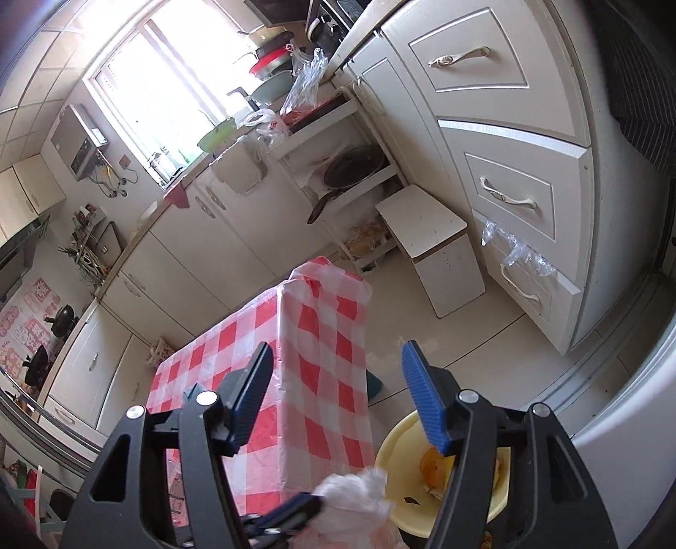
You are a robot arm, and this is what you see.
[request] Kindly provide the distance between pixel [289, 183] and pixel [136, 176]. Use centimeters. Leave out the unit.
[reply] 125.3
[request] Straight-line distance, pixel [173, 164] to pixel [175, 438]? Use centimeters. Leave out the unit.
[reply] 193.3
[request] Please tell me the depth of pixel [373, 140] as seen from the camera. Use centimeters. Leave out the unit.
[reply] 93.3
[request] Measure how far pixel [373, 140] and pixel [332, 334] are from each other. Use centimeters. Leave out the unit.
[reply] 80.6
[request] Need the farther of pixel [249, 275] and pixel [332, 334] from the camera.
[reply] pixel [249, 275]
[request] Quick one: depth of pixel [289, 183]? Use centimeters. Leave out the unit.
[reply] 106.8
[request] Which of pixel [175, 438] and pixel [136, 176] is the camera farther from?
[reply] pixel [136, 176]
